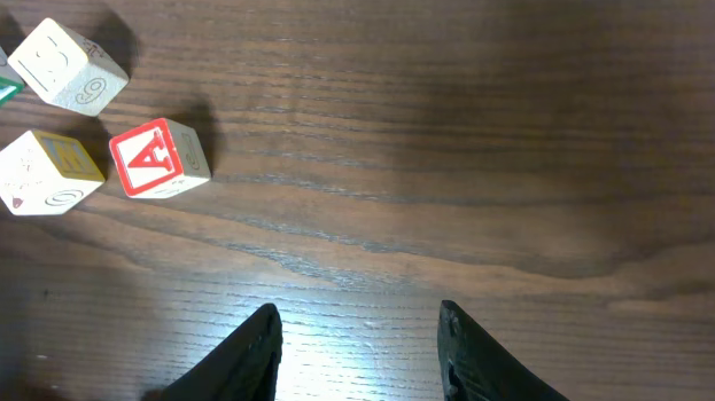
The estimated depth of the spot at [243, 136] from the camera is 19.7 cm.
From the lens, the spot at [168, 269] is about 19.9 cm away.
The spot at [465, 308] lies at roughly 19.1 cm from the camera.
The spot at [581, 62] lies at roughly 18.9 cm from the camera.
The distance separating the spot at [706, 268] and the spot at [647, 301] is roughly 3.2 cm.
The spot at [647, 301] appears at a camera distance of 18.6 cm.
